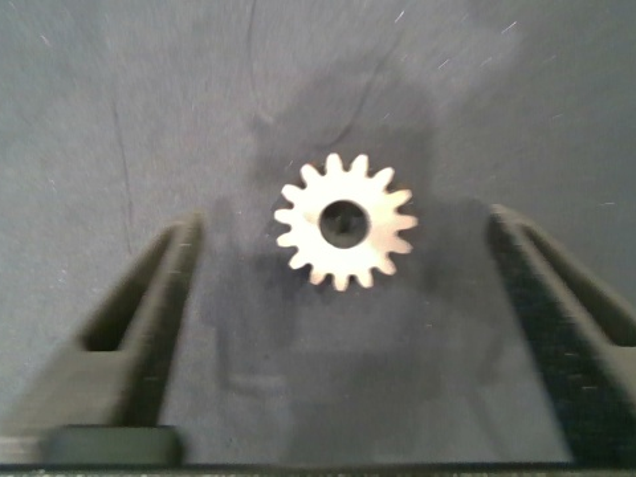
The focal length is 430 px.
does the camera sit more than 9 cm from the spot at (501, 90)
yes
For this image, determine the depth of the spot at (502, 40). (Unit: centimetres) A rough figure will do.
13 cm
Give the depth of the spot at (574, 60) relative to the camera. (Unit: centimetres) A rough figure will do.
13 cm
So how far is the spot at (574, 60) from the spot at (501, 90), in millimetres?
22 mm
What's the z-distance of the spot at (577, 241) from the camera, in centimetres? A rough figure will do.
15 cm
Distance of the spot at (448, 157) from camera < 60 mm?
no
